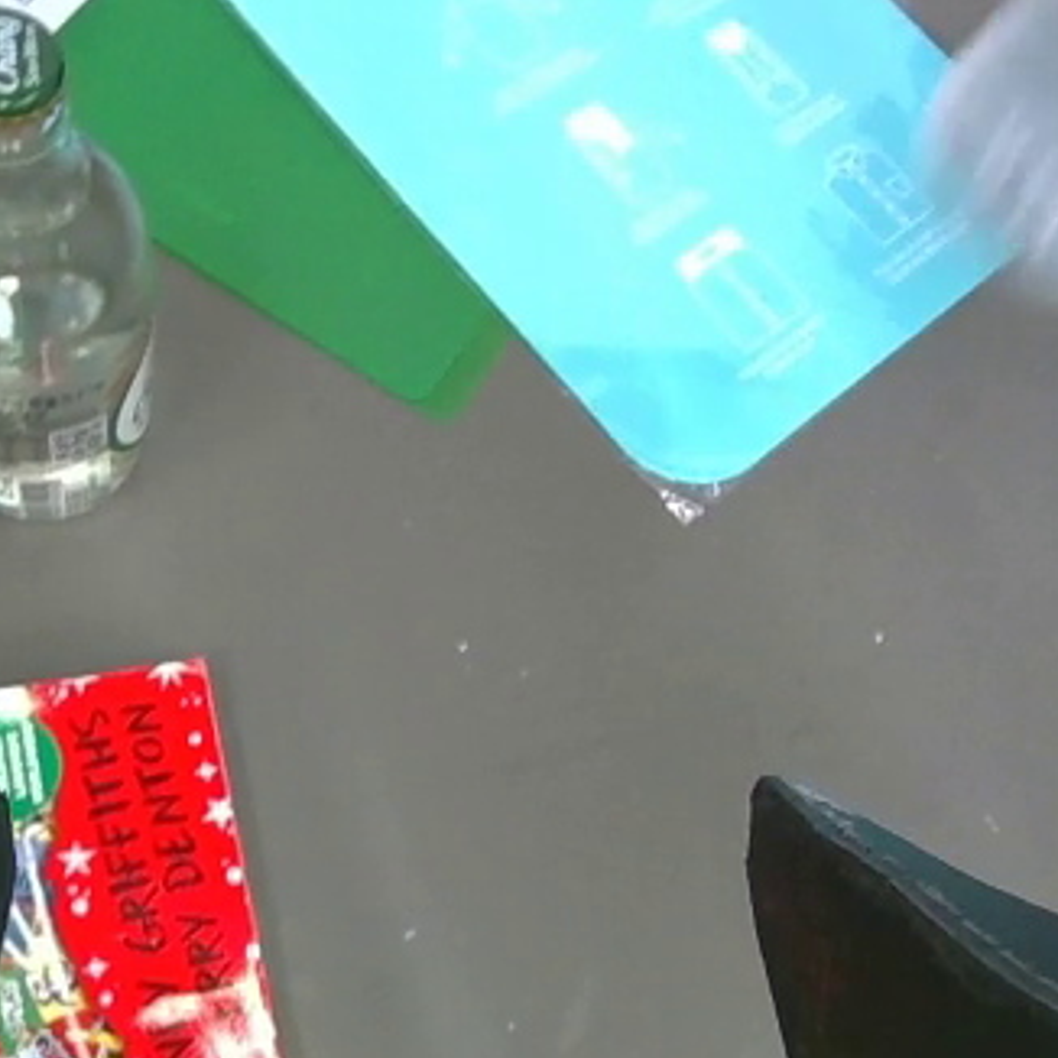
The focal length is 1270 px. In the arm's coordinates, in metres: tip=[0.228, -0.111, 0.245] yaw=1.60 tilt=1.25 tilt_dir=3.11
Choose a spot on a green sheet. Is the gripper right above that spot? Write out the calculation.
Green sheet: at (254, 160)
Spot straight below the gripper: (245, 997)
Error right in the picture ~ -0.007 m
Error up in the picture ~ 0.290 m
Picture right, in the arm's axes = (cos(yaw), sin(yaw)) = (cos(1.60), sin(1.60)) = (-0.029, 1.000)
Picture up, in the arm's axes = (-sin(yaw), cos(yaw)) = (-1.000, -0.029)
Move = error right * picture right + error up * picture up = -0.007 * (-0.029, 1.000) + 0.290 * (-1.000, -0.029) = (-0.290, -0.015) m
New position = tip + move = (0.228, -0.111) + (-0.290, -0.015) = (-0.062, -0.126) m
Distance to move = sqrt((-0.290)**2 + (-0.015)**2) = 0.290 m
Lined up (within 0.02 m)? 0.290 >= 0.02, so no
